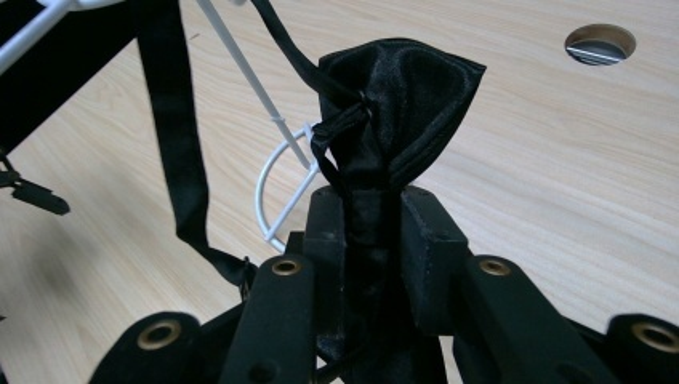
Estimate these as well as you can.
the spot at column 257, row 191 depth ... 30.8 centimeters.
the spot at column 208, row 144 distance to camera ... 35.9 centimeters.
more distant of the spot at column 284, row 232 / the spot at column 354, row 128 ... The spot at column 284, row 232.
direct distance the spot at column 572, row 272–the spot at column 354, row 128 ... 19.4 centimeters.
the spot at column 157, row 208 observed depth ... 33.8 centimeters.
the spot at column 572, row 272 vs the spot at column 92, row 215 nearer ... The spot at column 572, row 272.
